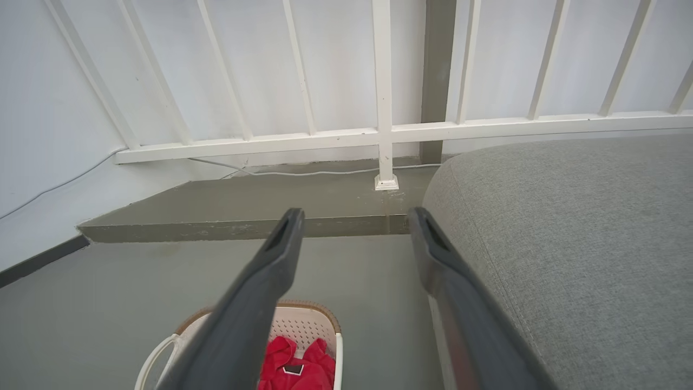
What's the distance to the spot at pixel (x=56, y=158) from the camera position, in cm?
Roughly 73.2 cm.
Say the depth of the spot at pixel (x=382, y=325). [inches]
Roughly 21.4 in.
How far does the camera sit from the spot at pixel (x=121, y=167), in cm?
Roughly 84.8 cm.
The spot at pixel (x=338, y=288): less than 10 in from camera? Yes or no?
No.
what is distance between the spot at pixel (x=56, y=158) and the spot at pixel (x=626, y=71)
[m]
Roughly 1.561 m.
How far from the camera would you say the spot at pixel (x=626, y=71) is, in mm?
Roughly 623 mm.
